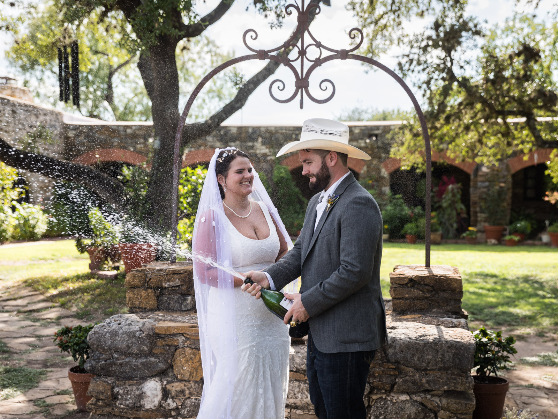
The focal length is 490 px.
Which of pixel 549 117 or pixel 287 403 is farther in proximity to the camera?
pixel 549 117

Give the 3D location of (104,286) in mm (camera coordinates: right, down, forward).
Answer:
(-2490, 1103, 6991)

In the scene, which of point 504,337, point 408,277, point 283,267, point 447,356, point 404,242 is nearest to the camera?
point 283,267

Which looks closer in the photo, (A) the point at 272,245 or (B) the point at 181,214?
(A) the point at 272,245

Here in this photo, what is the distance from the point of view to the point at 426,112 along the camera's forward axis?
7.61 metres

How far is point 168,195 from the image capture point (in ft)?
20.5

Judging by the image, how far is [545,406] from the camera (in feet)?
11.0

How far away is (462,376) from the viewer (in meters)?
2.72

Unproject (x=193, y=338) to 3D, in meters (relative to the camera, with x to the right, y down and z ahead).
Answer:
(-0.52, 0.79, 2.99)

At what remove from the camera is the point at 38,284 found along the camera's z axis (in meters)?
7.28

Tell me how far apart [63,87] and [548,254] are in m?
9.97

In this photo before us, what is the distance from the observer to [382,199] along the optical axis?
1288 cm

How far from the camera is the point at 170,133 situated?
6.14 metres

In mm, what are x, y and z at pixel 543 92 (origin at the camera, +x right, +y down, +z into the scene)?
(3795, -1681, 6855)

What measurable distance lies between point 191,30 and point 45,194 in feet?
27.8

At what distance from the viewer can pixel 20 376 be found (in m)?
3.95

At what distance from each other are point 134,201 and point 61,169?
98 centimetres

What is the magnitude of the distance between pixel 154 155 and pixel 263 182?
5639mm

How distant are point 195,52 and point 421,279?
52.9ft

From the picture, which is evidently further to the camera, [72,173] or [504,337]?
[72,173]

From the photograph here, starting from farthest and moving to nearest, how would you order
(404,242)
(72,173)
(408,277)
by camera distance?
(404,242)
(72,173)
(408,277)

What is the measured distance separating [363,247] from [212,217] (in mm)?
979

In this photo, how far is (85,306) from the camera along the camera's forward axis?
20.2ft
